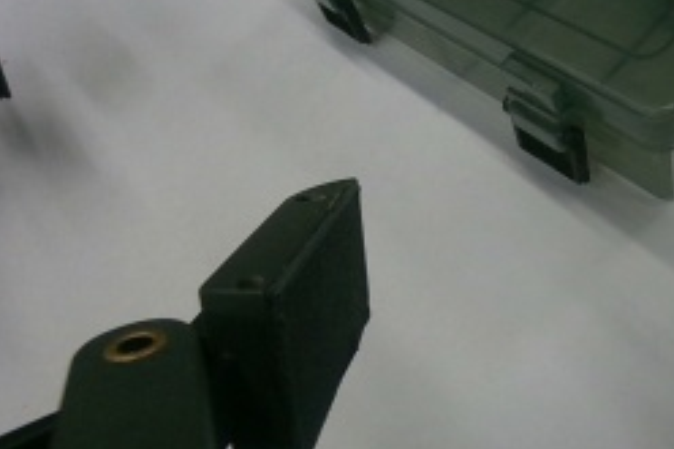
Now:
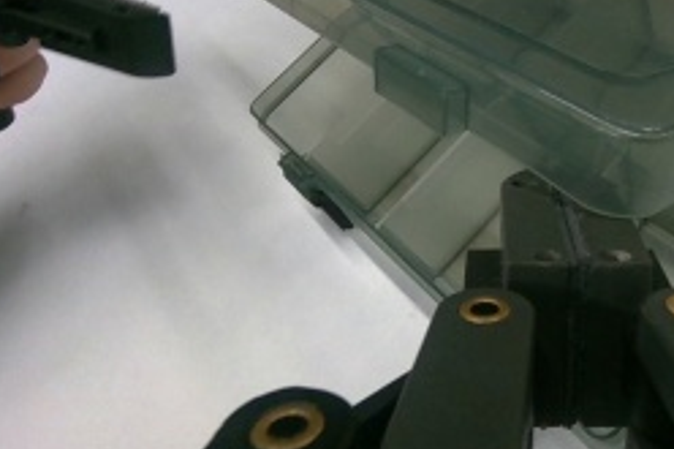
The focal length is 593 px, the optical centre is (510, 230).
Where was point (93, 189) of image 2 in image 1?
[83, 44]
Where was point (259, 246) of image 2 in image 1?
[271, 74]
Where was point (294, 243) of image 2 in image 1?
[309, 68]
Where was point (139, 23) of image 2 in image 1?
moved
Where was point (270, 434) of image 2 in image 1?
on the gripper
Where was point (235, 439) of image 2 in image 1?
on the gripper
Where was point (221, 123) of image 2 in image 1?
out of view
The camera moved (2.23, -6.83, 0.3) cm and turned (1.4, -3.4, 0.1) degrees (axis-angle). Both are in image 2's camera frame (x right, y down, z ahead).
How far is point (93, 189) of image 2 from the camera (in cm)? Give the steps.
Match in image 1: (83, 44)
Lens distortion: small
Corrected for the turn = (83, 44) rotated by (-1.4, 3.4, -0.1) degrees = (137, 67)
Shift in y = 67 - 189 = -122 px
Pixels from centre = 67 - 230 = -163 px
Depth = (focal length * move down - pixels from centre * move ahead) / shift = (593 * (-6.83) - (-163) * 0.3) / (-122) = (-4050.19 - (-48.9)) / (-122) = -4001.29 / (-122) = 32.8 cm
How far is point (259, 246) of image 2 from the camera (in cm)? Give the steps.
Match in image 1: (271, 74)
Lens distortion: small
Corrected for the turn = (271, 74) rotated by (-1.4, 3.4, -0.1) degrees = (312, 93)
Shift in y = 93 - 246 = -153 px
Pixels from centre = 93 - 230 = -137 px
Depth = (focal length * move down - pixels from centre * move ahead) / shift = (593 * (-6.83) - (-137) * 0.3) / (-153) = (-4050.19 - (-41.1)) / (-153) = -4009.09 / (-153) = 26.2 cm
